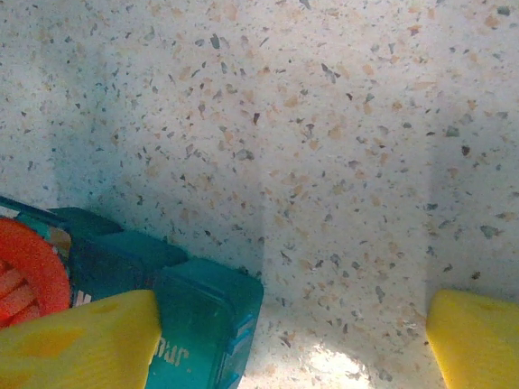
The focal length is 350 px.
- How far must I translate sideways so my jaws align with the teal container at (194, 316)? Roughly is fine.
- Maybe 3 centimeters to the left.
